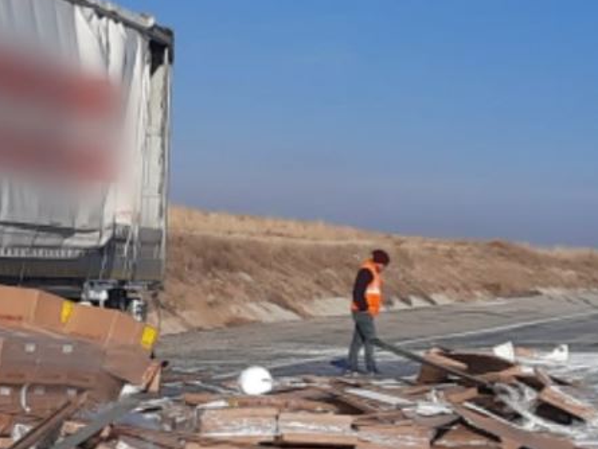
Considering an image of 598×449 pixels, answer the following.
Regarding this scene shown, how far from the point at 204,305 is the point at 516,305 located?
20443mm

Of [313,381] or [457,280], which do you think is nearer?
[313,381]

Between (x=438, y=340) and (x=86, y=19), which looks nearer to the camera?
(x=86, y=19)

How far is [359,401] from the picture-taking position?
42.0 ft

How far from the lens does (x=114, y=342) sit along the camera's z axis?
42.9 ft

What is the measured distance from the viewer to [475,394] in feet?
44.5

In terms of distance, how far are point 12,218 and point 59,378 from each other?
208cm

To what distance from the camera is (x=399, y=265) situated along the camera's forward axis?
184 feet

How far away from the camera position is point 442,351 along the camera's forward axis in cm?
1559

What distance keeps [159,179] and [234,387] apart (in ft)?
10.3

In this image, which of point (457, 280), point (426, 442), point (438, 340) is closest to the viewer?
point (426, 442)

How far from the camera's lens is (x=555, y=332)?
3589cm

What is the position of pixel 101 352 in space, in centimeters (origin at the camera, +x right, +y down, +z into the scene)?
(-163, 106, 1256)

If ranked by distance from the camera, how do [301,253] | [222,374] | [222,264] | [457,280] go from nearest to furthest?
[222,374]
[222,264]
[301,253]
[457,280]

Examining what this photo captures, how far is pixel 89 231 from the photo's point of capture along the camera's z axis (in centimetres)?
1519

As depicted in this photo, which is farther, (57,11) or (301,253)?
(301,253)

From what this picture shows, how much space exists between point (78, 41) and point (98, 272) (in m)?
2.48

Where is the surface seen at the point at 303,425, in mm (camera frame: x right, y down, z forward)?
(31, 1520, 11564)

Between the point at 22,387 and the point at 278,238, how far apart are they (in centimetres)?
4885

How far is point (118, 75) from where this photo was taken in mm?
15706

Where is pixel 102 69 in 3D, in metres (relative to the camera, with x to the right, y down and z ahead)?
(-1.96, -1.55, 15.24)

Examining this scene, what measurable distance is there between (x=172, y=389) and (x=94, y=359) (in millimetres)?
3321

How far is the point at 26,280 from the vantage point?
46.1 ft
